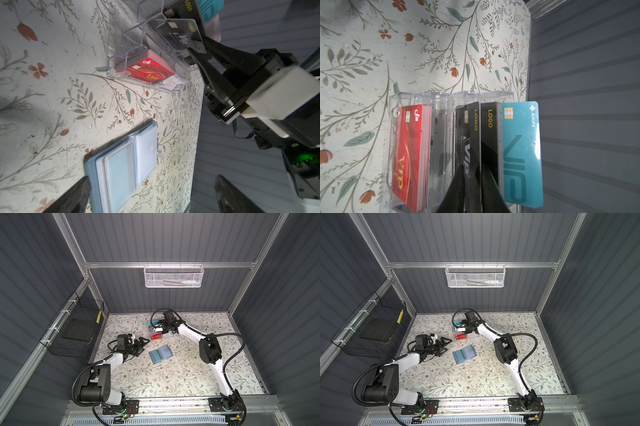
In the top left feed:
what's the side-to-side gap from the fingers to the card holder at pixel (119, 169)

Left: 1.8 in

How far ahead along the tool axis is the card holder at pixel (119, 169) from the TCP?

About 2.7 in

